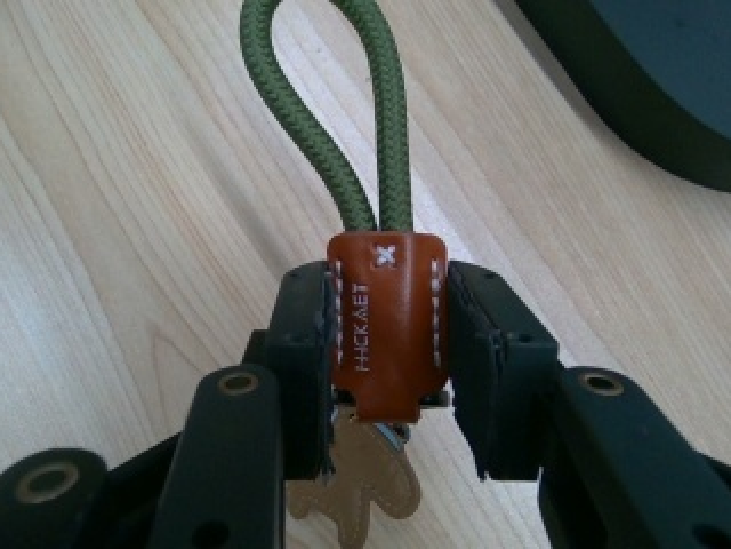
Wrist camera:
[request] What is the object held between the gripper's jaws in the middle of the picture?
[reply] It is a keychain with a leather piece and a cord loop.
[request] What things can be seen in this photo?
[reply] A keychain with a cord loop and a tan charm, a dark gripper, a wood-grain surface and part of a dark round-cornered object are in view.
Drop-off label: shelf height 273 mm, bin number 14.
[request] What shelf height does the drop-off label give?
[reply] 273 mm
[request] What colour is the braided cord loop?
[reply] The cord loop is green.
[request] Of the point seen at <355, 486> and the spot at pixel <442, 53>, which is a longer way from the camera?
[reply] the spot at pixel <442, 53>
